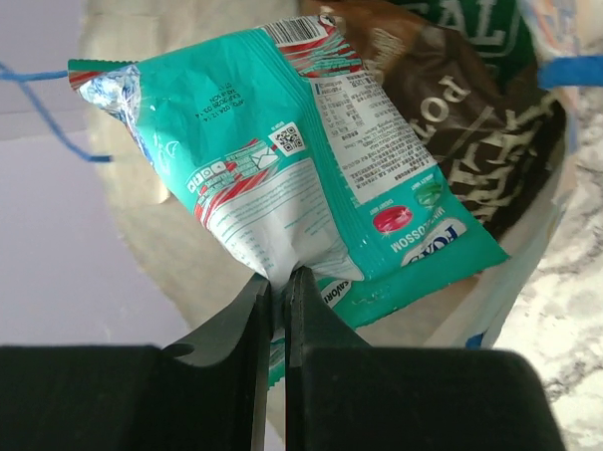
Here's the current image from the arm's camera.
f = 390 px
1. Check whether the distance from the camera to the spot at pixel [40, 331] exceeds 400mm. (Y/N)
N
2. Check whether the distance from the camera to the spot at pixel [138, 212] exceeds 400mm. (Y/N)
N
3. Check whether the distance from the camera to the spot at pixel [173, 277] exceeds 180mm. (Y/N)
Y
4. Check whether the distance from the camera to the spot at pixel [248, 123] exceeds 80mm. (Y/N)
Y
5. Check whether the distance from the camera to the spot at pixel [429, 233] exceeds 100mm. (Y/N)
Y
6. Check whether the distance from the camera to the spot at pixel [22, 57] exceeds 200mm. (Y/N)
Y
